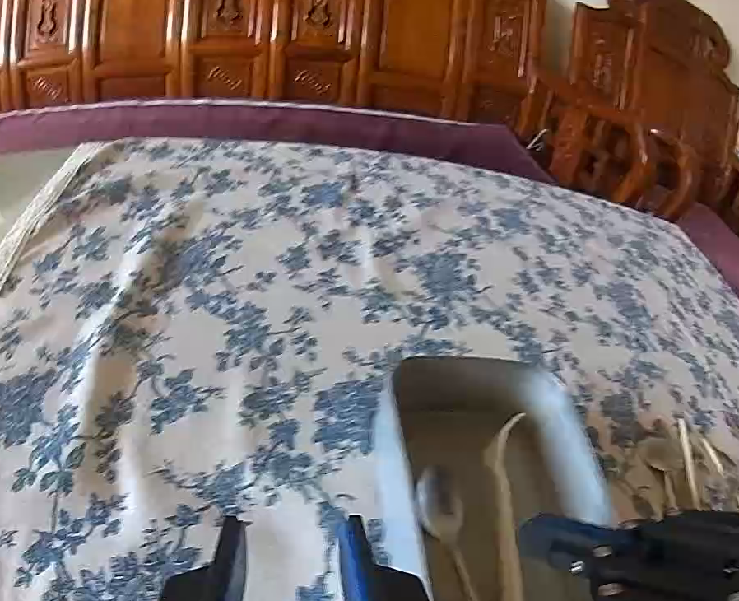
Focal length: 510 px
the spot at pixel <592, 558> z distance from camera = 6.7 inches
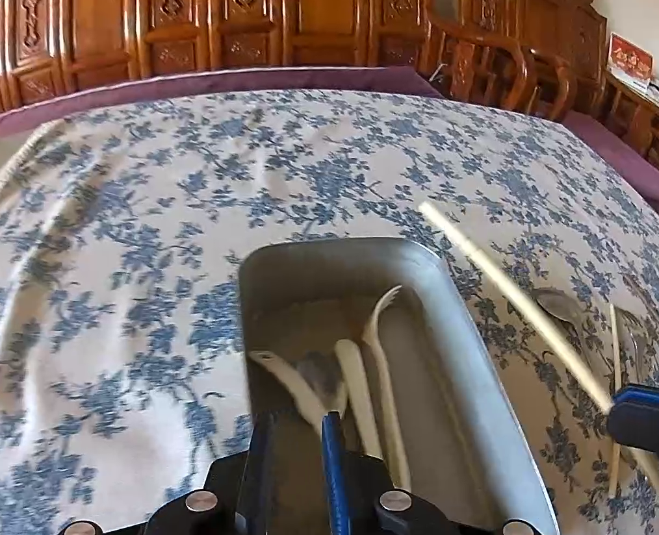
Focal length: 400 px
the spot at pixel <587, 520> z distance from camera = 6.7 inches
